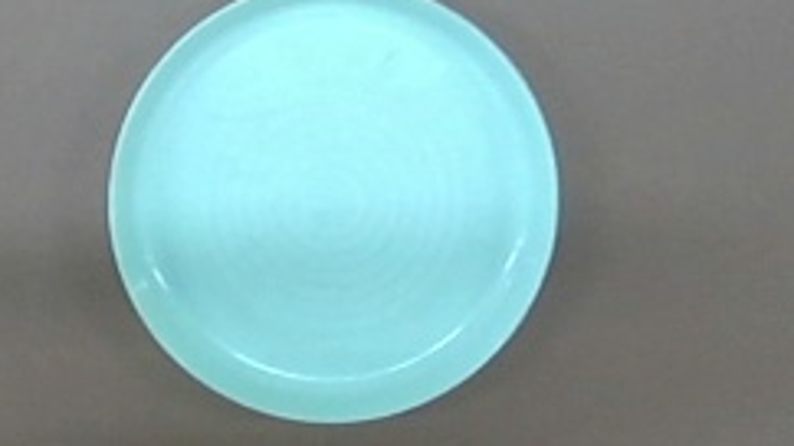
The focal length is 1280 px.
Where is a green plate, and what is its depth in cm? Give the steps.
Location: (336, 178)
Endpoints: (109, 201), (556, 201)
Size in the image = 556 - 109 = 447 px
Real size ≈ 18.4 cm
Distance = focal length × real size / size in the image = 1280 × 18.4 / 447 = 52.7 cm
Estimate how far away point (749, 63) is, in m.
0.52
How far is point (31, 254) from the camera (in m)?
0.54
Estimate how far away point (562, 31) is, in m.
0.52
